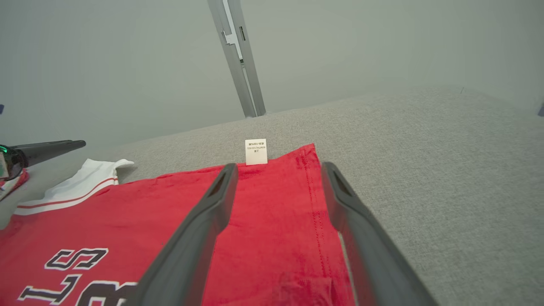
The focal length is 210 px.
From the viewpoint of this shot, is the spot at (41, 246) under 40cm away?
yes

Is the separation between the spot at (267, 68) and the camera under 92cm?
yes

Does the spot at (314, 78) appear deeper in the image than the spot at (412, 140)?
yes

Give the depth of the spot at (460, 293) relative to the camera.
Roughly 12.8cm.

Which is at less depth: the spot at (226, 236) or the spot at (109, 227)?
I'd say the spot at (226, 236).

